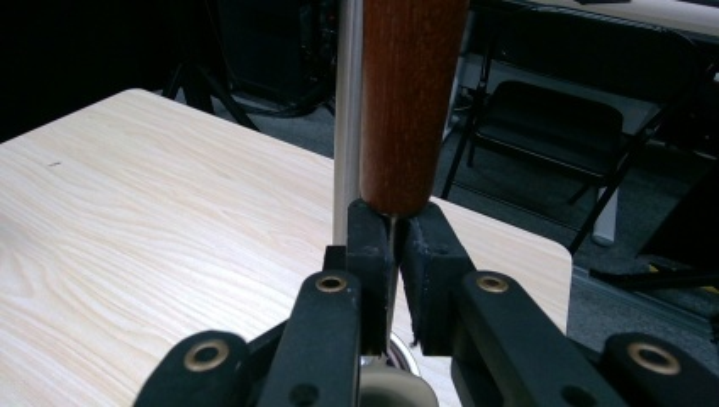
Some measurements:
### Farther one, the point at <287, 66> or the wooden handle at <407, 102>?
point at <287, 66>

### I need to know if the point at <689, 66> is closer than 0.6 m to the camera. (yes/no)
No.

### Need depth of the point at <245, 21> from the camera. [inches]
60

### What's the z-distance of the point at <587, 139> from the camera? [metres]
1.01

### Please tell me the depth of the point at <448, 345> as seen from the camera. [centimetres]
8

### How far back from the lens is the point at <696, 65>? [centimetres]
73

